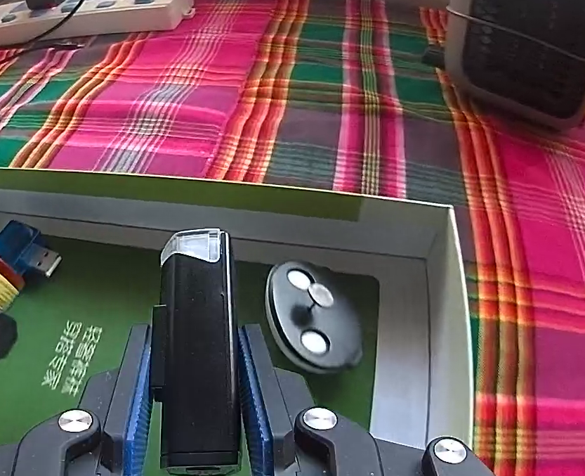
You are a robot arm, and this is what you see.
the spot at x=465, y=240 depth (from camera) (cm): 21
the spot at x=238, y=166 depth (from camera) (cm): 23
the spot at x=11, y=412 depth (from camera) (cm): 14
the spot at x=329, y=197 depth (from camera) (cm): 17
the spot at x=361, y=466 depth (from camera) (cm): 7
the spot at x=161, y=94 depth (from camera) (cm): 27
